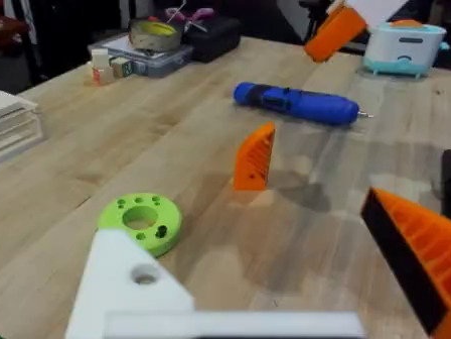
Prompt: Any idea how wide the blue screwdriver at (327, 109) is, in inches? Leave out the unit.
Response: 1.6

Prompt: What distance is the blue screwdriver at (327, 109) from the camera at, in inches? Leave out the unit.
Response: 22.5

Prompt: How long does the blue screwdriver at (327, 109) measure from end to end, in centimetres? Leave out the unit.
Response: 23.4

